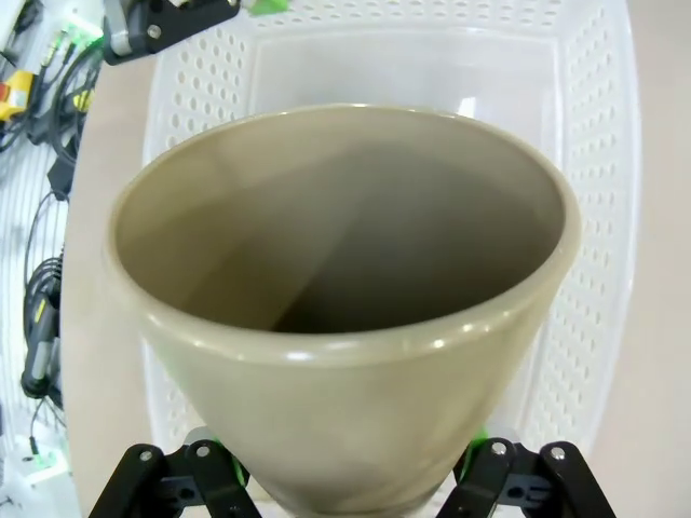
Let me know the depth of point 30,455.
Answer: around 43.5 centimetres
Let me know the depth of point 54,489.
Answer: around 40.7 centimetres
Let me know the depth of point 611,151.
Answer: around 12.9 centimetres
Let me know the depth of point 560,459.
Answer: around 8.3 centimetres
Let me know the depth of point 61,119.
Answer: around 43.0 centimetres
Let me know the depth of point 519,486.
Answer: around 8.4 centimetres
